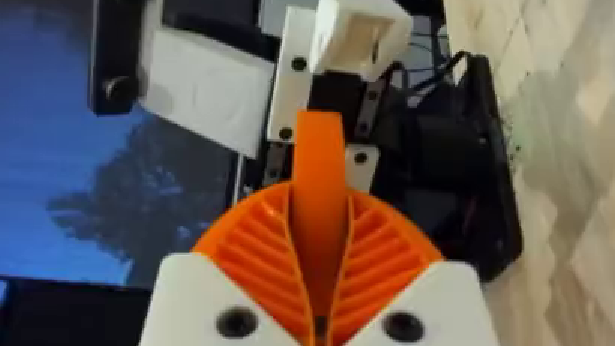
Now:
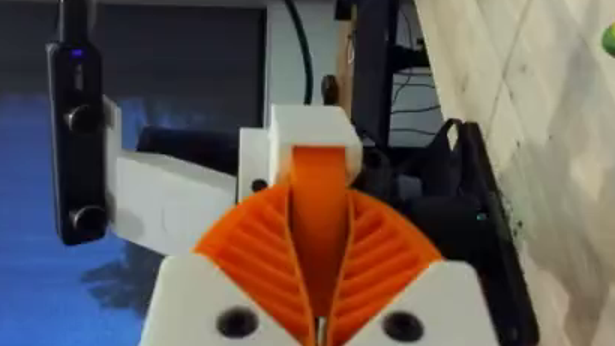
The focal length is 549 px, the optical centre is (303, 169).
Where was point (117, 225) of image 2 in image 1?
[148, 100]
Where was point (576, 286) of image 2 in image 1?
[565, 202]
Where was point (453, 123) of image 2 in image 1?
[463, 55]
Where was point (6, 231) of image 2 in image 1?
out of view
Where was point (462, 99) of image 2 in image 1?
[474, 33]
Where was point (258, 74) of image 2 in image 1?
[253, 12]
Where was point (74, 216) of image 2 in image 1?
[108, 85]
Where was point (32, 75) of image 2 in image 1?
out of view
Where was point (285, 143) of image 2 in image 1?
[342, 7]
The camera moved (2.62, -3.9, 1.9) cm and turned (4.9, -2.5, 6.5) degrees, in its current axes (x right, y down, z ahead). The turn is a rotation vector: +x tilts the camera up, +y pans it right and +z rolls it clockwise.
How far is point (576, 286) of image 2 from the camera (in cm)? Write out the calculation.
Match in image 1: (565, 202)
Lens distortion: small
With the camera's turn undone = (565, 202) rotated by (-4.9, 2.5, -6.5) degrees = (602, 218)
Parallax in y = 218 − 286 = -68 px
Pixels from centre = 218 − 169 = 49 px
Depth = (focal length × move down − pixels from centre × move ahead) ÷ parallax = (549 × (-3.9) − 49 × 1.9) ÷ (-68) = (-2141.1 − 93.1) ÷ (-68) = -2234.2 ÷ (-68) = 32.9 cm
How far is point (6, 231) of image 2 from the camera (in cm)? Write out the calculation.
Match in image 1: out of view, so can't triangulate
Estimated depth ≈ 234.9 cm
